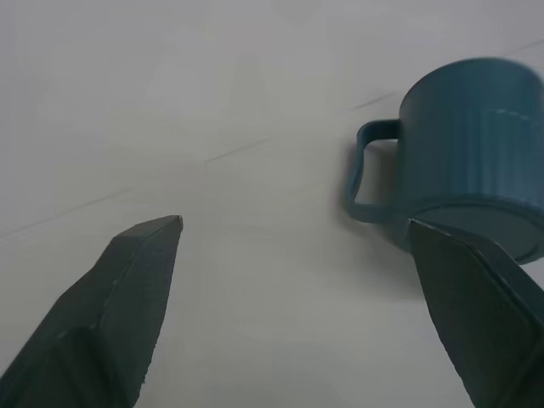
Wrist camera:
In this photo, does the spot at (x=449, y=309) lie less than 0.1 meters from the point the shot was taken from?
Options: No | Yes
Yes
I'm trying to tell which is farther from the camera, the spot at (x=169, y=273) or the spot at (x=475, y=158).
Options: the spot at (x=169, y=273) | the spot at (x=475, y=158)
the spot at (x=475, y=158)
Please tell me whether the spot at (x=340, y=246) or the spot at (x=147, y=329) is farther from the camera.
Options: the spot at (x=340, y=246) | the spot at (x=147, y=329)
the spot at (x=340, y=246)
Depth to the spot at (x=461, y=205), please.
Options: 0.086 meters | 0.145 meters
0.145 meters
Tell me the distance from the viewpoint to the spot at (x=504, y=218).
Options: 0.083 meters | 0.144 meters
0.144 meters
